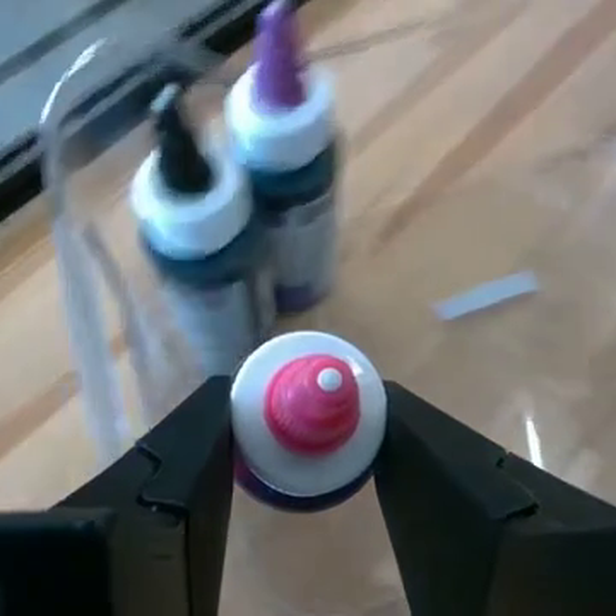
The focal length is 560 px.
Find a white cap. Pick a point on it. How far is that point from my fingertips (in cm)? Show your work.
Where the fingertips would meet: pixel (315, 409), depth ≈ 11.0 cm
White cap: pixel (281, 136), depth ≈ 14.1 cm
Forward = object depth - fingertip depth = 14.1 - 11.0 = 3.1 cm
Right of the fingertips ≈ -0.6 cm
Down from the fingertips ≈ -6.4 cm
Distance = √(forward² + right² + down²) = √(3.1² + (-0.6)² + (-6.4)²) = 7.1 cm
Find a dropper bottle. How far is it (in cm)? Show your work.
Pixel: (201, 231)
Opposite edges: (145, 247), (253, 211)
Size in the image = √((253 - 145)² + (247 - 211)²) = 114 px
Real size ≈ 3.0 cm
Depth = focal length · real size / size in the image = 560 · 3.0 / 114 = 14.7 cm
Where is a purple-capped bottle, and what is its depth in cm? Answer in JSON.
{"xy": [281, 101], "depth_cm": 14.0}
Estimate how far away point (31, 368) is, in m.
0.227
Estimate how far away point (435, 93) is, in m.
0.276
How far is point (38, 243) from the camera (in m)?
0.255
